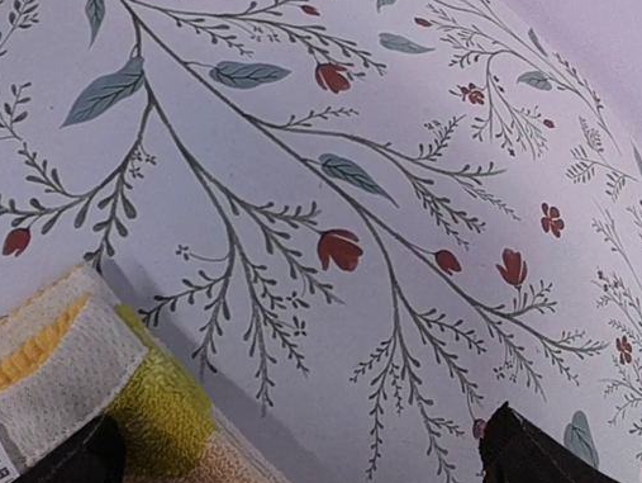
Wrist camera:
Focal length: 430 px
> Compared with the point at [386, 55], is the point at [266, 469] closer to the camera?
yes
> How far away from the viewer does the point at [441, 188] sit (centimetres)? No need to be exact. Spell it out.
sixteen centimetres
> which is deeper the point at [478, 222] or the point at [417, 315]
the point at [478, 222]
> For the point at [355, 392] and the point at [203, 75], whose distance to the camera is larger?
the point at [203, 75]
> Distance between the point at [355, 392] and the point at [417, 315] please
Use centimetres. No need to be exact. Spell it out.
three centimetres
